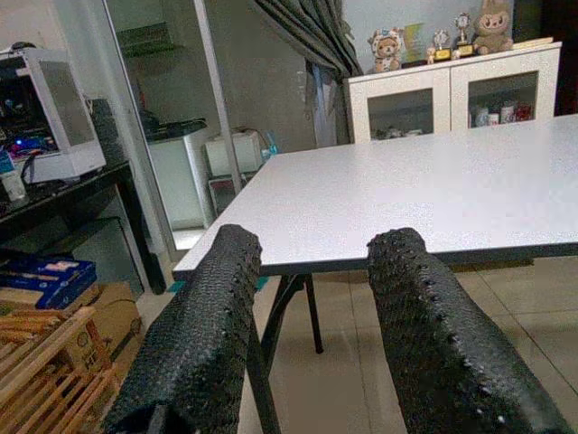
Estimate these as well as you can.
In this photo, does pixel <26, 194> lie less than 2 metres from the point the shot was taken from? yes
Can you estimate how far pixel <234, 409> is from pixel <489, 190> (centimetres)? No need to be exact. 57
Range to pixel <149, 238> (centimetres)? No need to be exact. 154
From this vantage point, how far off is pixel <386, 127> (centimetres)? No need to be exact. 127
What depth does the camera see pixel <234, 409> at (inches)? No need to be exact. 3
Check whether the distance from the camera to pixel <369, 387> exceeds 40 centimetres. yes
